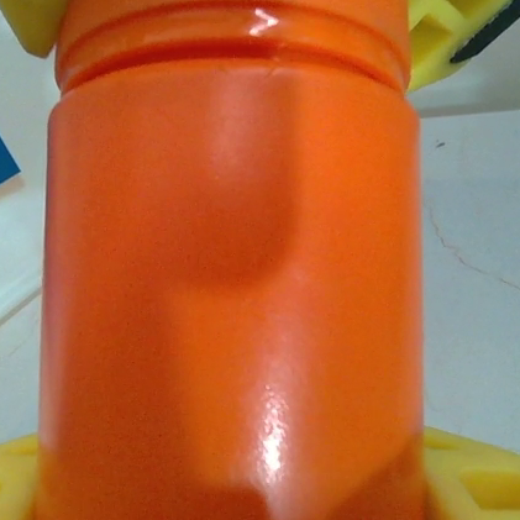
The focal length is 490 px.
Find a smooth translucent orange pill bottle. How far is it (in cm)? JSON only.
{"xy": [232, 325], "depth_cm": 5.3}
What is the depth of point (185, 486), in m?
0.05
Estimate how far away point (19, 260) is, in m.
0.57
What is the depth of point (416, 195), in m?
0.07
